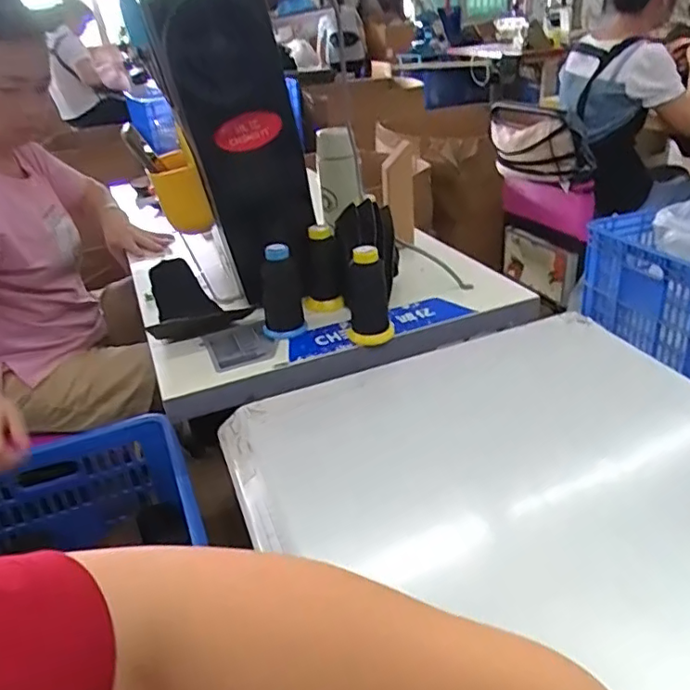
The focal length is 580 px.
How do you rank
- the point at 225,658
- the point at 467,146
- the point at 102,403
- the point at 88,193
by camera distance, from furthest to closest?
the point at 467,146 > the point at 88,193 > the point at 102,403 > the point at 225,658

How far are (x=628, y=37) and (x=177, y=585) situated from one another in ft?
5.59

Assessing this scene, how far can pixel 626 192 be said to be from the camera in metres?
1.70

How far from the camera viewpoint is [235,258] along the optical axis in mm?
909

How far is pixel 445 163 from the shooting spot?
2.01 m

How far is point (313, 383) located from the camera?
0.71m

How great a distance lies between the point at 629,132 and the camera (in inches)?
62.08

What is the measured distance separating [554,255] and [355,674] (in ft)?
5.32

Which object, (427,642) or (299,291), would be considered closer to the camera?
(427,642)

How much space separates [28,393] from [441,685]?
0.95 meters

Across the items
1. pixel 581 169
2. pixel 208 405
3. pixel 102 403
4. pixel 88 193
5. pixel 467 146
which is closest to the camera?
pixel 208 405

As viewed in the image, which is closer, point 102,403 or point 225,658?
point 225,658

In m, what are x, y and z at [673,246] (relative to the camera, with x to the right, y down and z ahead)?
(0.710, -0.213, 1.254)

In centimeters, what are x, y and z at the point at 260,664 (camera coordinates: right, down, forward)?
(-3.8, 14.4, 26.1)

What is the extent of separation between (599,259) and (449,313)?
2.178 feet

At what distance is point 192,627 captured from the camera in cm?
26.3

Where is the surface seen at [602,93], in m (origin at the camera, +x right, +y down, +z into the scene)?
(0.673, -0.658, 1.518)

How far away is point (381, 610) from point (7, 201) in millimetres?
864

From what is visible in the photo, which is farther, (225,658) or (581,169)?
(581,169)

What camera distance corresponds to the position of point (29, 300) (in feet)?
3.24

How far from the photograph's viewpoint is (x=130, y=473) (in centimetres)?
91.6

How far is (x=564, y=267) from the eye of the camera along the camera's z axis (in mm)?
1705

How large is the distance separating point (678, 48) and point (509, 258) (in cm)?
75.4
